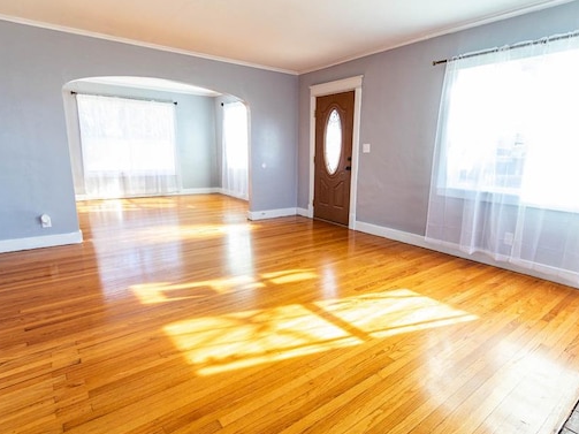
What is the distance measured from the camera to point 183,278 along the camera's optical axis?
3328mm

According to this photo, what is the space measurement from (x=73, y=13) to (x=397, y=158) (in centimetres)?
400

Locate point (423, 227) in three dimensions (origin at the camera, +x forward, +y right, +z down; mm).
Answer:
(4187, 1752, 137)

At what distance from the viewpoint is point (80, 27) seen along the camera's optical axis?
4094 mm

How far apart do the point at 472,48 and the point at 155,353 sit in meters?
4.08

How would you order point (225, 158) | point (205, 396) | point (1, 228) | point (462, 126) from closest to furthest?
point (205, 396)
point (462, 126)
point (1, 228)
point (225, 158)

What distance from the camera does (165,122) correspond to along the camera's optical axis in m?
8.59

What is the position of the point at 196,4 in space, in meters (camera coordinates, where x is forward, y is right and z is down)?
(3.30, -0.88, -2.04)

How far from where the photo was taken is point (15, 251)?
421 centimetres

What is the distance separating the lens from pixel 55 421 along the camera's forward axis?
1.61 m

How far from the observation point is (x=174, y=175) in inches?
353

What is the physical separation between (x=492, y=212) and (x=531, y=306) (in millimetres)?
1118

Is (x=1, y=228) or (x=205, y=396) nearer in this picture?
(x=205, y=396)

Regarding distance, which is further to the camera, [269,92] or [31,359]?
[269,92]

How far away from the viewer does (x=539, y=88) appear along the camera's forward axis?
2.88 metres

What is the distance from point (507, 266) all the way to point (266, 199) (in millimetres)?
3969

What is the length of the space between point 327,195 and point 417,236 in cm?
190

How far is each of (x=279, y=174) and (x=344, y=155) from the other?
141cm

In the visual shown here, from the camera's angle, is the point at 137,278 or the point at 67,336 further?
the point at 137,278

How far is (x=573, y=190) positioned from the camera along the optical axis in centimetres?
275

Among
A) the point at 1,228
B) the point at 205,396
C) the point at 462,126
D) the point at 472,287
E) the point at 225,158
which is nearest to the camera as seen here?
the point at 205,396

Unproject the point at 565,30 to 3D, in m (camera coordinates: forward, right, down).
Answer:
(2.75, 2.46, -1.66)

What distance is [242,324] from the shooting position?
96.0 inches
